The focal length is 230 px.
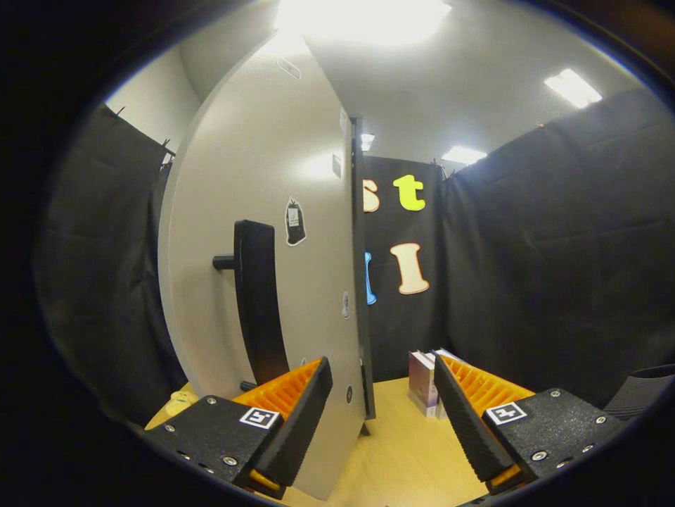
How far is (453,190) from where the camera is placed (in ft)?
4.120

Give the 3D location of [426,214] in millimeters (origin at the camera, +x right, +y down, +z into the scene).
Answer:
(524, -275, 1289)

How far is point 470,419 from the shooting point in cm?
5.7

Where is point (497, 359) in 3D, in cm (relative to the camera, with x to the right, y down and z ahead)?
(69.1, 55.2, 74.3)

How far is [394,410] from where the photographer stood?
558 mm

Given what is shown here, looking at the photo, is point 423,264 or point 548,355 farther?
point 423,264

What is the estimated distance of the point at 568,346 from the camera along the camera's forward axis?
0.408 metres

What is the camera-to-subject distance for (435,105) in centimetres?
168.7

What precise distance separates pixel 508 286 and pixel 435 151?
2.395 metres

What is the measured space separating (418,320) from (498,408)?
1.170 m

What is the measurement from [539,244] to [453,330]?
2.339 feet

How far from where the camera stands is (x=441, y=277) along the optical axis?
1181mm

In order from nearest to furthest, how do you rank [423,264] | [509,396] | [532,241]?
[509,396] < [532,241] < [423,264]

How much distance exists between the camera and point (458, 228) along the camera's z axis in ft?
3.818

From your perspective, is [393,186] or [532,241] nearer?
[532,241]

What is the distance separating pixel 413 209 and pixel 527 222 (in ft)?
2.300

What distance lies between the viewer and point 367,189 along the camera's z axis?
1.307 m
